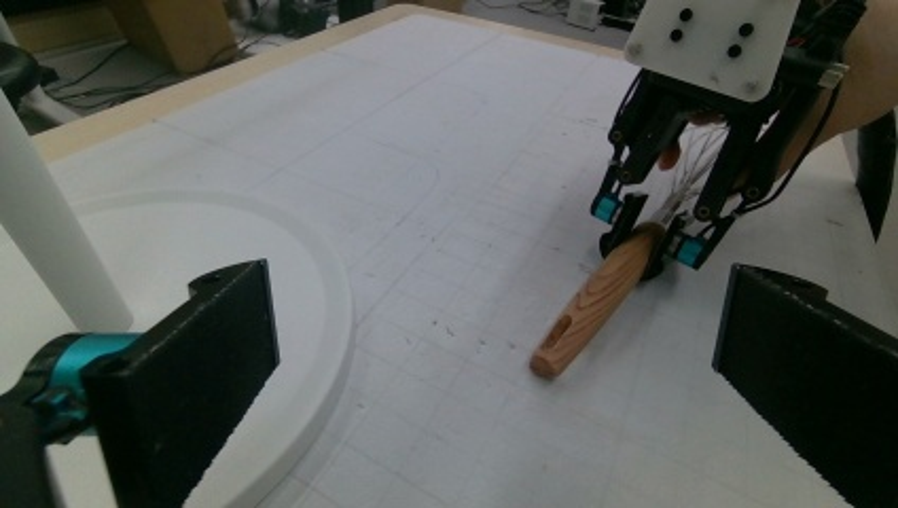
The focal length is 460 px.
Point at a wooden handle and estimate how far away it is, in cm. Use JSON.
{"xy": [596, 301], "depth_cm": 22.0}
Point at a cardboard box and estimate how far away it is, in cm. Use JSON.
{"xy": [176, 28], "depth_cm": 165.5}
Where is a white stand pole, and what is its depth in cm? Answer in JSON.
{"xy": [39, 221], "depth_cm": 15.7}
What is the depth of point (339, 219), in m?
0.283
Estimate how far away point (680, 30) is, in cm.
17.8
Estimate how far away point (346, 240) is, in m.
0.269
